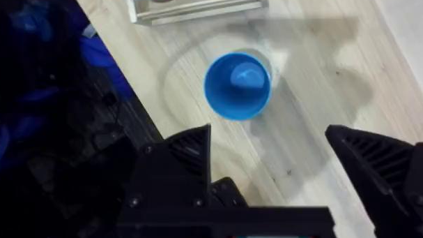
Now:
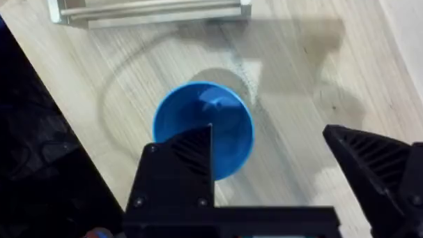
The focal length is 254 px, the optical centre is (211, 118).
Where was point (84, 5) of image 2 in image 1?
[149, 9]
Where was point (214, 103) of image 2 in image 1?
[244, 76]
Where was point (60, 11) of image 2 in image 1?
[137, 14]
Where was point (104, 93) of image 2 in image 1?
[162, 73]
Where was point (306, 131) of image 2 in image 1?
[316, 93]
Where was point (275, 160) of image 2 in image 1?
[292, 117]
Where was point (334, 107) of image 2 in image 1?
[337, 73]
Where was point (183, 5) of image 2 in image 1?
[220, 3]
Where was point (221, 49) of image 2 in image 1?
[248, 34]
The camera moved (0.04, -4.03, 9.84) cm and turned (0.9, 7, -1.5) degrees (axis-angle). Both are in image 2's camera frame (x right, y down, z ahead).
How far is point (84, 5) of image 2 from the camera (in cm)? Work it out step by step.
In image 1: (149, 9)
Lens distortion: small
Without the rotation = (149, 9) rotated by (-0.9, -7, 1.5) degrees = (118, 8)
Parallax in x = 118 − 84 = 34 px
Pixels from centre = 118 − 211 = -93 px
Depth = (focal length × move right − pixels from centre × move ahead) / parallax = (254 × 0.04 − (-93) × 9.84) / 34 = (10.16 − (-915.12)) / 34 = 925.28 / 34 = 27.2 cm
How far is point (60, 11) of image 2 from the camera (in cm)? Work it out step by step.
In image 1: (137, 14)
Lens distortion: small
Without the rotation = (137, 14) rotated by (-0.9, -7, 1.5) degrees = (105, 12)
Parallax in x = 105 − 60 = 45 px
Pixels from centre = 105 − 211 = -106 px
Depth = (focal length × move right − pixels from centre × move ahead) / parallax = (254 × 0.04 − (-106) × 9.84) / 45 = (10.16 − (-1043.04)) / 45 = 1053.2 / 45 = 23.4 cm
